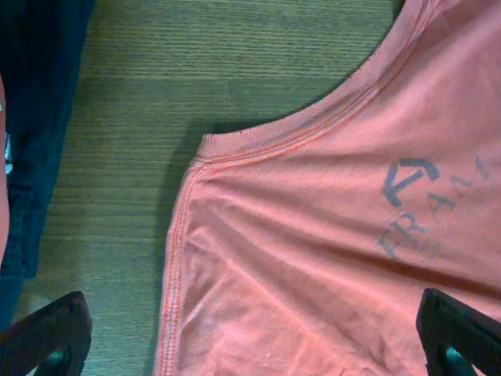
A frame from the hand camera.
Q: Which half, top or bottom, does the dark garment seen at [37, 26] occupy after the frame is given a three-quarter turn clockwise? Return JSON.
A: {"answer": "bottom"}
Q: If the gripper is at the image centre, which way, right or left, must it move in the image to get away from the T-shirt seen at [407, 189]? Return JSON.
A: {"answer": "left"}
